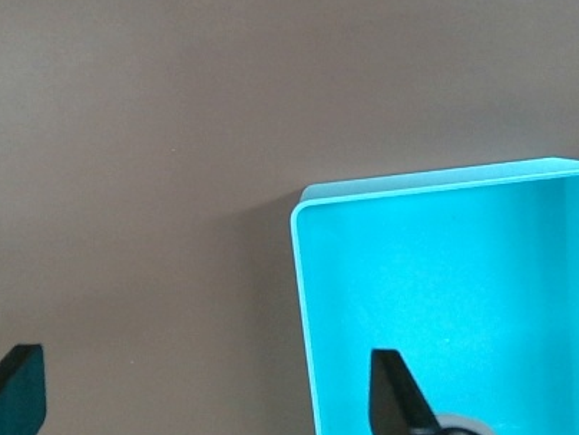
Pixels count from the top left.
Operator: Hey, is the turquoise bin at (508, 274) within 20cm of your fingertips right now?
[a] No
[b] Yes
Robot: [a]
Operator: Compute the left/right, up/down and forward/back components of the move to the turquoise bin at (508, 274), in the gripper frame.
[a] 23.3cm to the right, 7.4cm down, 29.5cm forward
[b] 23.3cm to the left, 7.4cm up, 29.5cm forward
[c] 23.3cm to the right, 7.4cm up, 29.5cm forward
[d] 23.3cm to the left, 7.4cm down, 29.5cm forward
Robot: [a]
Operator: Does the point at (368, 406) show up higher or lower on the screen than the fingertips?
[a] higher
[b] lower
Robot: [b]
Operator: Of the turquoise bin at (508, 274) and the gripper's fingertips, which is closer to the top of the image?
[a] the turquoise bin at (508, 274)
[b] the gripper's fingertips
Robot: [a]
